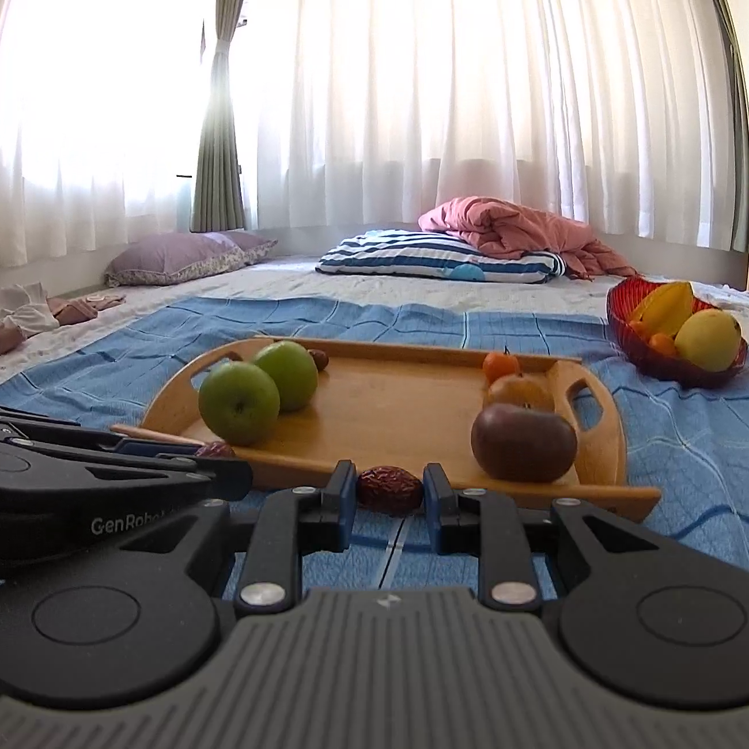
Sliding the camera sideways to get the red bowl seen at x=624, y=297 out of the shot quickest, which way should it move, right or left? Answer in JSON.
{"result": "left"}

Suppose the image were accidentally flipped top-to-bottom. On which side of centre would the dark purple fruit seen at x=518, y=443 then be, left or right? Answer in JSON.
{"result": "right"}

